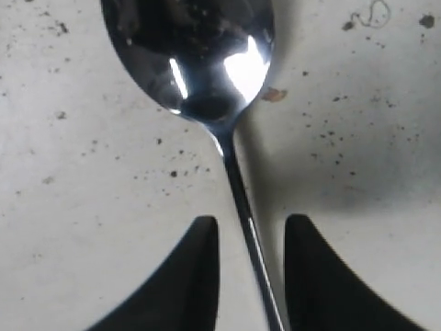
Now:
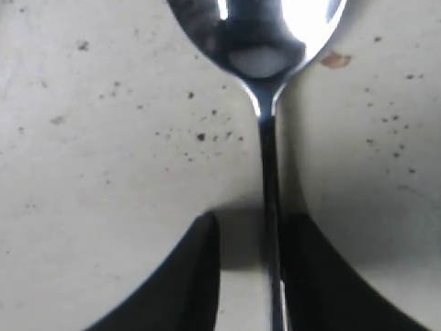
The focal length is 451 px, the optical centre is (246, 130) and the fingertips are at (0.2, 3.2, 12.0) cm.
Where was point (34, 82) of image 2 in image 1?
[23, 151]
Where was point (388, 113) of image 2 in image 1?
[324, 130]
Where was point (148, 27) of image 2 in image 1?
[113, 91]
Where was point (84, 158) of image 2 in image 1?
[76, 208]
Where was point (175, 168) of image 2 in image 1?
[156, 203]
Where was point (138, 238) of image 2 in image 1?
[133, 267]
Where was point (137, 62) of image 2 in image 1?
[109, 121]
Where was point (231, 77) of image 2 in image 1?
[190, 122]
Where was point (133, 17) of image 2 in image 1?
[99, 85]
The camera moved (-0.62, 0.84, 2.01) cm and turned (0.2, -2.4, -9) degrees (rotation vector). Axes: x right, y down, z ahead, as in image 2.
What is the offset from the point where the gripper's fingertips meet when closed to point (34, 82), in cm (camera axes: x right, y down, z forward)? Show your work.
Same point in image 1: (23, 151)
Lens distortion: small
Without the rotation = (23, 151) rotated by (-0.2, 2.4, 9) degrees = (45, 119)
Parallax in y = 119 - 82 = 37 px
Pixels from centre = 119 - 130 = -11 px
Depth = (focal length * move down - pixels from centre * move ahead) / parallax = (451 * 0.84 - (-11) * 2.01) / 37 = (378.84 - (-22.11)) / 37 = 400.95 / 37 = 10.8 cm
Right of the camera = (x - centre x) * depth / focal length = (34 - 246) * 10.8 / 451 = -5.1 cm
Down from the camera = (y - centre y) * depth / focal length = (82 - 130) * 10.8 / 451 = -1.1 cm
Offset = (right, down, depth) - fingertips = (-5.1, -1.1, 10.8) - (0.2, 3.2, 12.0) = (-5.3, -4.3, -1.2) cm
Between the fingers? no
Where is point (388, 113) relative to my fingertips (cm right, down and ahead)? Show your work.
Same point in image 1: (324, 130)
Lens distortion: small
Without the rotation = (324, 130) rotated by (-0.2, 2.4, 9) degrees = (342, 145)
Parallax in x = 342 - 388 = -46 px
Pixels from centre = 342 - 246 = 96 px
Depth = (focal length * move right - pixels from centre * move ahead) / parallax = (451 * (-0.62) - 96 * 2.01) / (-46) = (-279.62 - 192.96) / (-46) = -472.58 / (-46) = 10.3 cm
Right of the camera = (x - centre x) * depth / focal length = (388 - 246) * 10.3 / 451 = 3.2 cm
Down from the camera = (y - centre y) * depth / focal length = (113 - 130) * 10.3 / 451 = -0.4 cm
Offset = (right, down, depth) - fingertips = (3.2, -0.4, 10.3) - (0.2, 3.2, 12.0) = (3.0, -3.6, -1.7) cm
Between the fingers? no
